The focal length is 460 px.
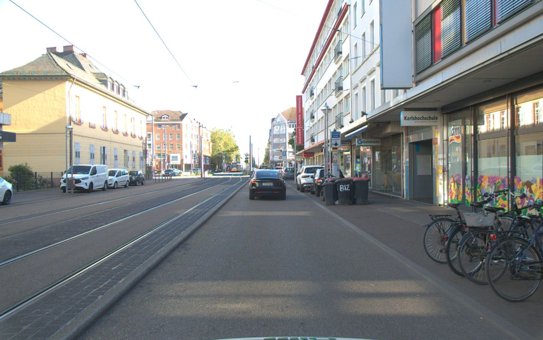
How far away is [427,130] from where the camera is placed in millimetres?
18048

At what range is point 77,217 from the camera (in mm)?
14019

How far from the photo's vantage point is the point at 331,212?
1602 cm

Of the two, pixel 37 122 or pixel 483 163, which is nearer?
pixel 483 163

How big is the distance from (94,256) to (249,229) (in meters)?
4.48

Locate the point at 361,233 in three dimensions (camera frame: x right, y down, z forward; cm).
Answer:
(204, 150, 1087)

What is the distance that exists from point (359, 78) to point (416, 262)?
2487cm

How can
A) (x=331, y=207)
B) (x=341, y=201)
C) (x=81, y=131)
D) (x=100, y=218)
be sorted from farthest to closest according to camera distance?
(x=81, y=131)
(x=341, y=201)
(x=331, y=207)
(x=100, y=218)

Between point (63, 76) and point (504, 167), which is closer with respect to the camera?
point (504, 167)

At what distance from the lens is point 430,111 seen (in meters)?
16.4

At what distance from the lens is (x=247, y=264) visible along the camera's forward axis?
7.34 meters

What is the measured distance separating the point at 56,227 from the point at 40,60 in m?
33.5

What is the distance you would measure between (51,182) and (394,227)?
3458 cm

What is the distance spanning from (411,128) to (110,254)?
15.7 metres

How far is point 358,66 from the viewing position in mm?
31068

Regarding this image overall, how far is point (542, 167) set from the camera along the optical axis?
10.8 metres

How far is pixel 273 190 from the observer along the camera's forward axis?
21.8m

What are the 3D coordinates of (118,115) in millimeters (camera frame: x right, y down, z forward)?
(-17930, -5583, 51935)

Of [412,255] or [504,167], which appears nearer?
[412,255]

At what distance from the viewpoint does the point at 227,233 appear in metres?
10.8

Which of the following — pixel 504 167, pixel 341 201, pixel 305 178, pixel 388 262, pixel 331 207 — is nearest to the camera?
pixel 388 262

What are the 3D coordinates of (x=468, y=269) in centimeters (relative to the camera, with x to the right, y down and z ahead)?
(258, 130, 614)

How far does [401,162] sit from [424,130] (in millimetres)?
3258
